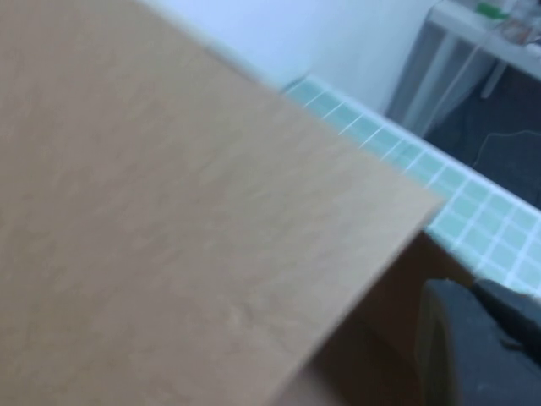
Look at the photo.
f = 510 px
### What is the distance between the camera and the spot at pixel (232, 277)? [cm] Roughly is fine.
23

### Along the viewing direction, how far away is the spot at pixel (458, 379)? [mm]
77

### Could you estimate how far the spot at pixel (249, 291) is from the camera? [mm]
228

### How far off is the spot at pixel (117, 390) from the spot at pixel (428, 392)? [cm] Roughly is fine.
13

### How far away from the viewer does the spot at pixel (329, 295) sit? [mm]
233

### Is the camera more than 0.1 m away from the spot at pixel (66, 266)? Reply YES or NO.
YES

